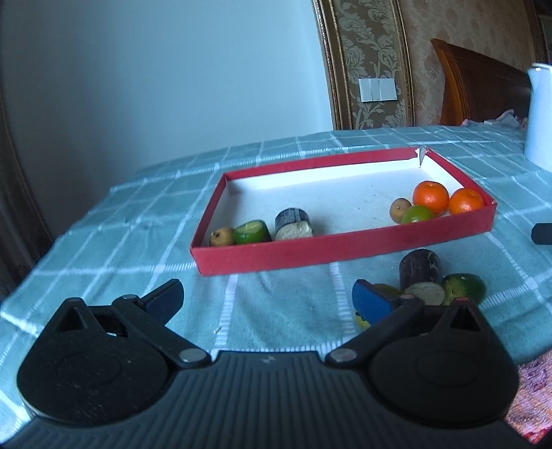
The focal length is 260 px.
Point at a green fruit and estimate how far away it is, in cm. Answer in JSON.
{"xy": [416, 213], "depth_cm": 20.8}
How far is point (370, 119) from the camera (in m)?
0.850
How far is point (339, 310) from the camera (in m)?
0.174
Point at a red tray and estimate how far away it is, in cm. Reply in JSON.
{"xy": [345, 246], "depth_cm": 20.7}
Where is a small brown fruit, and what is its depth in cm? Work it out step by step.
Position in the image: (222, 237)
Edge pixels: (209, 238), (233, 236)
Size in the image = √((233 - 209)² + (238 - 236)²) = 24 px
Physical size ≈ 2.3 cm
Depth = focal length · physical size / size in the image = 260 · 2.3 / 24 = 24.9 cm
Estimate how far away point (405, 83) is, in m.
0.816
